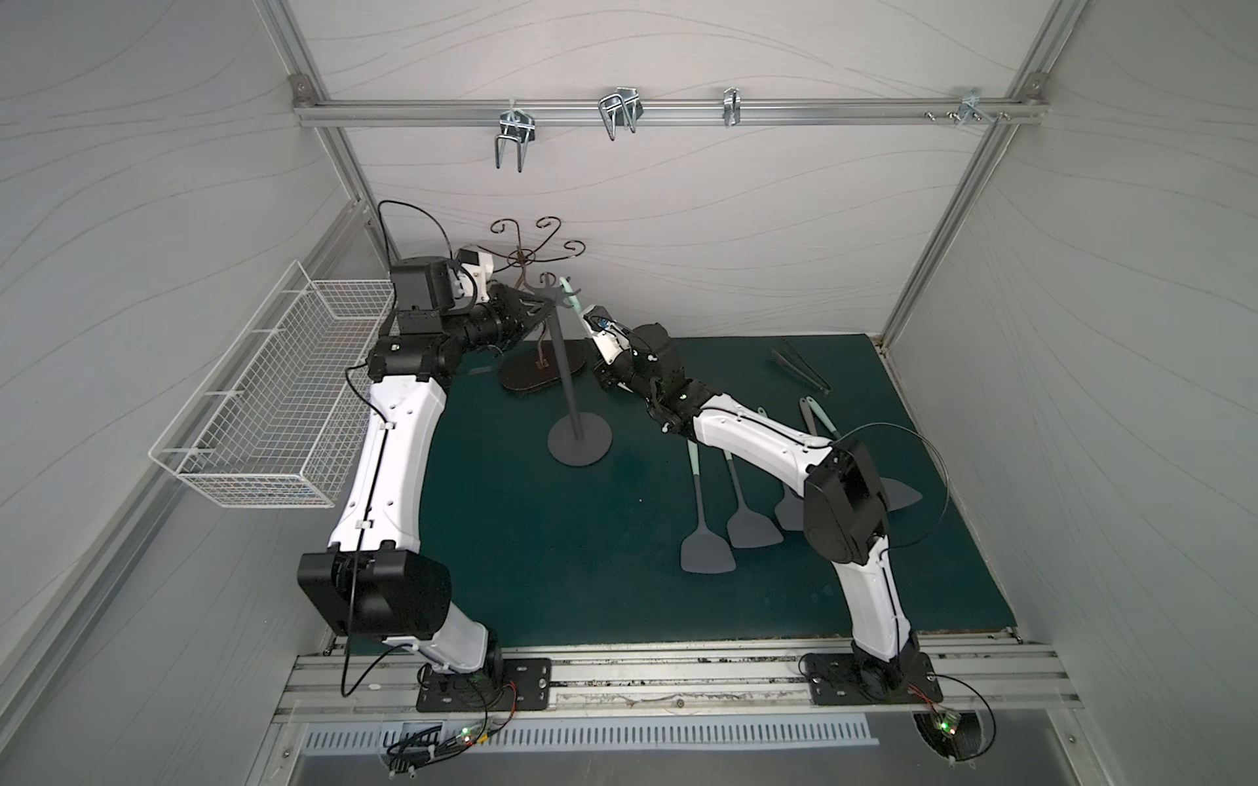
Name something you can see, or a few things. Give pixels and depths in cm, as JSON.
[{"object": "mint grey pointed spatula", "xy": [812, 403], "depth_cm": 111.2}, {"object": "metal kitchen tongs", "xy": [826, 387], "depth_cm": 114.3}]
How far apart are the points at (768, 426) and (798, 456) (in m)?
0.060
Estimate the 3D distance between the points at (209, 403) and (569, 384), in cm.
50.1
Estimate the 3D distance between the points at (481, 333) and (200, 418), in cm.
35.2
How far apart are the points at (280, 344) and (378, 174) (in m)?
0.409
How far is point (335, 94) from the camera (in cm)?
81.7
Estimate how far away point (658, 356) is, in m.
0.654
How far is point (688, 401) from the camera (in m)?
0.681
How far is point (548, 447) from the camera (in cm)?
104.0
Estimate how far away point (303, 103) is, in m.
0.777
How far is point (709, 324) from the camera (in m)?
1.207
